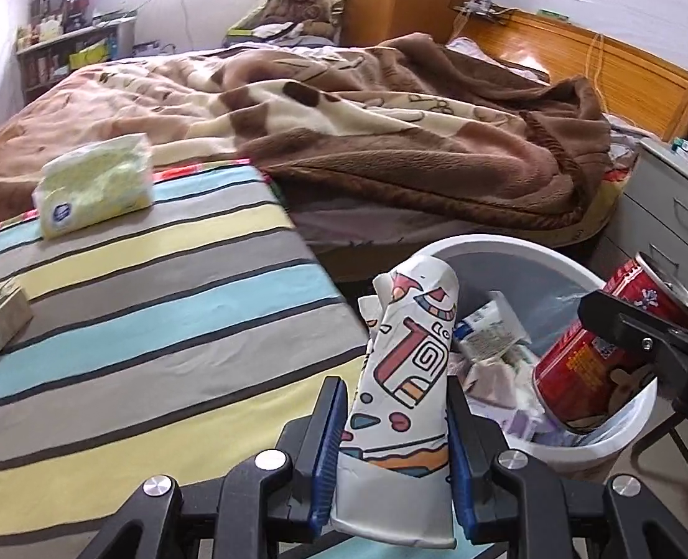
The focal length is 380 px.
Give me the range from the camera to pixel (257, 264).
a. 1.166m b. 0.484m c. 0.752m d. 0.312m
d
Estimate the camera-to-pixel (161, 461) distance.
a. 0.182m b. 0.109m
a
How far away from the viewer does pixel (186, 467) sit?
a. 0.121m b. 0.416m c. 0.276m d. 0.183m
d
